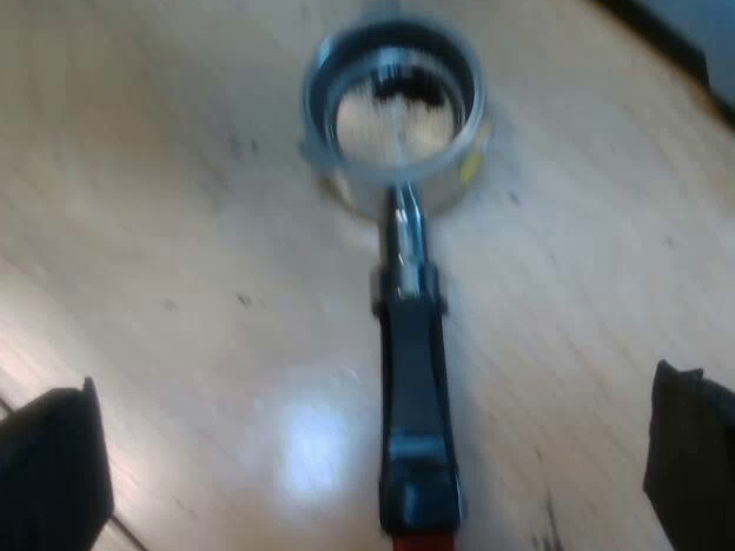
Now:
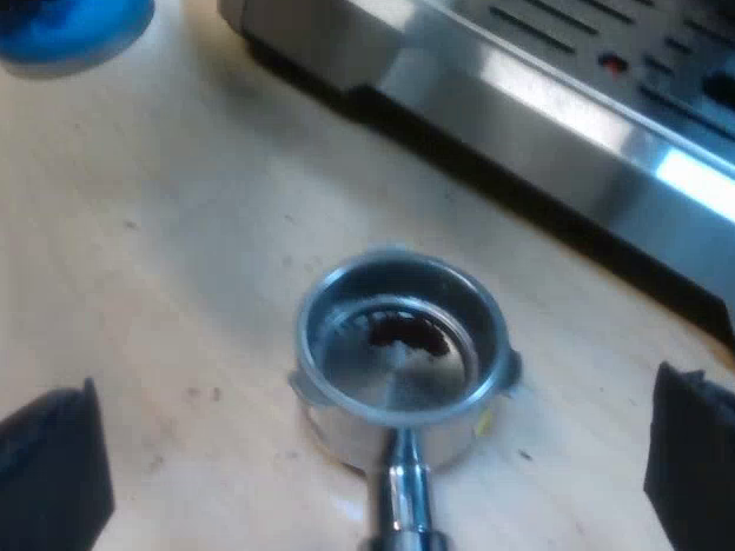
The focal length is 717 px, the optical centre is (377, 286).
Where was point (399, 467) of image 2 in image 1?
[402, 210]
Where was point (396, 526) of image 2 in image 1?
[400, 258]
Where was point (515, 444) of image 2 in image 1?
[504, 186]
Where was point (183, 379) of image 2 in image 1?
[225, 135]
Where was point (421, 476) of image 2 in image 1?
[419, 218]
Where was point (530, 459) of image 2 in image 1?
[517, 201]
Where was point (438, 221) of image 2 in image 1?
out of view
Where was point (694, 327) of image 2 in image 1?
[681, 74]
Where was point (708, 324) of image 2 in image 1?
[694, 71]
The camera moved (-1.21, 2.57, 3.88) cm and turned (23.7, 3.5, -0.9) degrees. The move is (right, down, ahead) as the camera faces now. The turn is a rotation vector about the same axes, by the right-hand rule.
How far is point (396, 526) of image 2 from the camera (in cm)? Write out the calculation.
Same point in image 1: (400, 258)
Lens distortion: small
Corrected for the turn = (400, 258) rotated by (-23.7, -3.5, 0.9) degrees = (354, 568)
Disparity in x = 354 − 396 = -42 px
Pixels from centre = 354 − 377 = -23 px
Depth = (focal length × move right − pixels from centre × move ahead) / disparity = (717 × (-1.21) − (-23) × 3.88) / (-42) = (-867.57 − (-89.24)) / (-42) = -778.33 / (-42) = 18.5 cm
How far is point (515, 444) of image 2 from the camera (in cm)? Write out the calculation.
Same point in image 1: (504, 186)
Lens distortion: small
Corrected for the turn = (504, 186) rotated by (-23.7, -3.5, 0.9) degrees = (461, 490)
Disparity in x = 461 − 515 = -54 px
Pixels from centre = 461 − 377 = 84 px
Depth = (focal length × move right − pixels from centre × move ahead) / disparity = (717 × (-1.21) − 84 × 3.88) / (-54) = (-867.57 − 325.92) / (-54) = -1193.49 / (-54) = 22.1 cm
